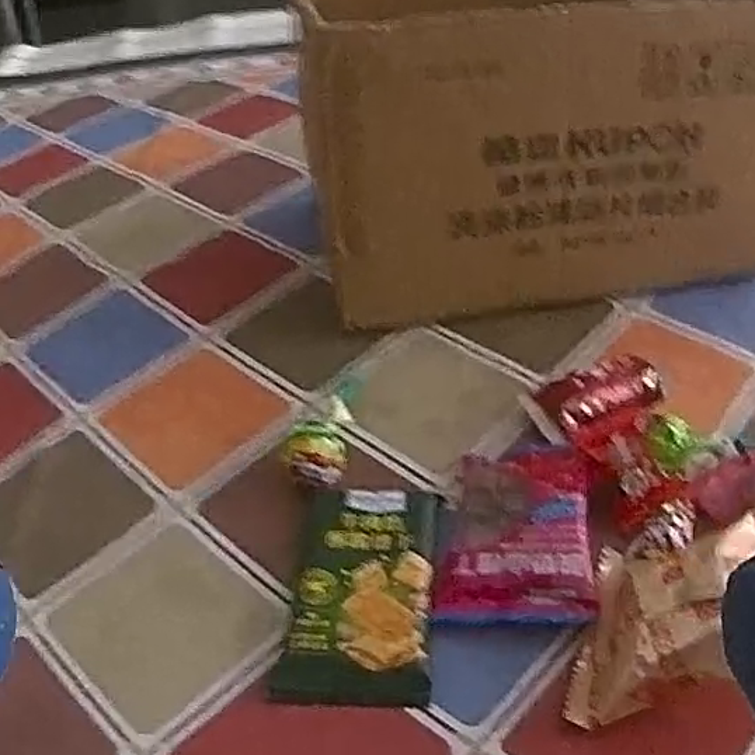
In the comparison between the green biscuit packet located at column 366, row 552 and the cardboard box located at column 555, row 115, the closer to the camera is the green biscuit packet.
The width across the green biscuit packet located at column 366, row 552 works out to 0.046 m.
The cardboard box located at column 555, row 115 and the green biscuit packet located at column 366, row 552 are 0.191 m apart.
